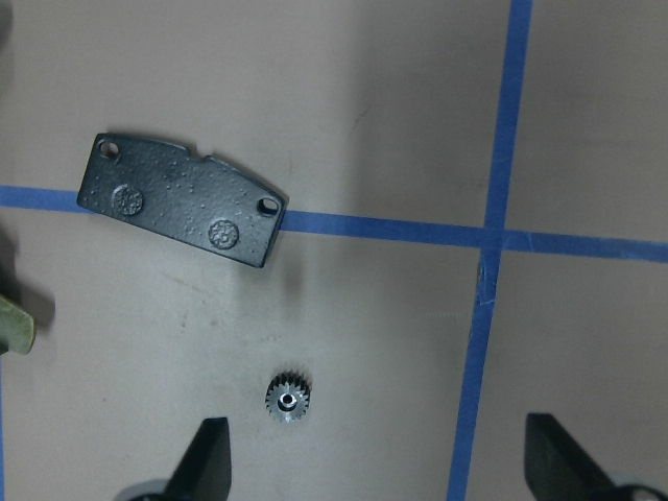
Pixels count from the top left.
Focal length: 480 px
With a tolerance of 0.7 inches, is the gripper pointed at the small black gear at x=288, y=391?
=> nope
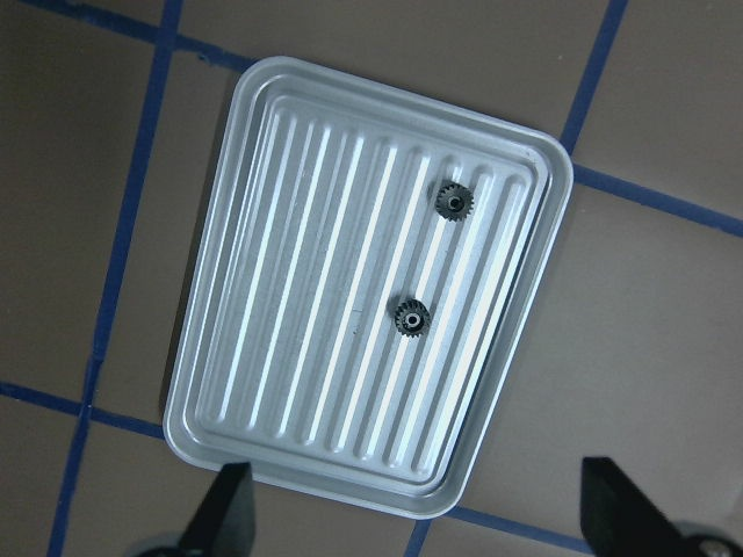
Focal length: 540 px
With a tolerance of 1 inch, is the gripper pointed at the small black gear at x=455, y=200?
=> nope
